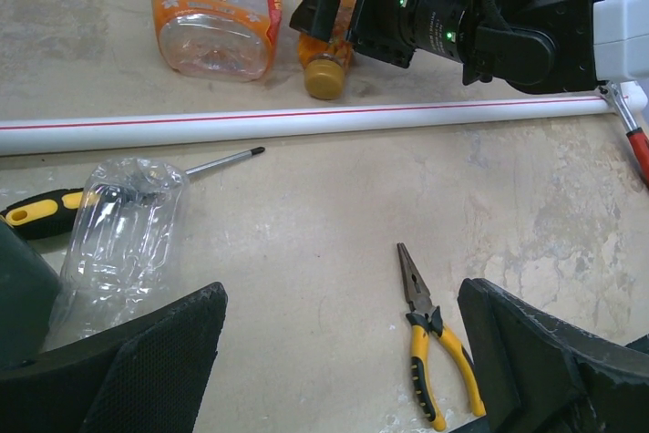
Question: If the yellow-handled pliers near <425, 318> and the orange plastic bottle near <325, 56> exchange spots in this image, where does the orange plastic bottle near <325, 56> sit relative to the yellow-handled pliers near <425, 318>, right or left?
Answer: Right

Question: Cutting the photo along a vertical line between the orange plastic bottle near <325, 56> and the screwdriver near <41, 216>, which half, right or left, would the screwdriver near <41, 216> end up in?
Answer: Left

Question: With a dark bar growing down from the image's top, would the yellow-handled pliers near <425, 318> stay uncovered longer than the orange plastic bottle near <325, 56>?
Answer: Yes

Question: Starting above the yellow-handled pliers near <425, 318>, does the gripper need to move left in the image to reach the screwdriver near <41, 216>?
Answer: Yes

